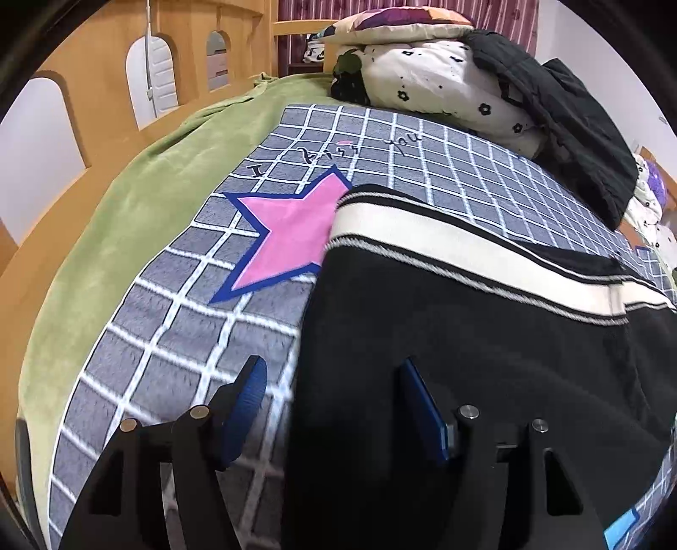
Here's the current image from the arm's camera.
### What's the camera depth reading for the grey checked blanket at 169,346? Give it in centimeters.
12.9 cm

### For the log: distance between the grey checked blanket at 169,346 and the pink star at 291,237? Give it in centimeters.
11.7 cm

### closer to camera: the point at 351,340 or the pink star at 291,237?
The point at 351,340

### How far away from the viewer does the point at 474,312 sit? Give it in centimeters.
13.6 cm

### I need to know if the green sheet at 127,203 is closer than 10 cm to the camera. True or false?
False

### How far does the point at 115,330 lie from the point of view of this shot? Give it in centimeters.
12.3 cm

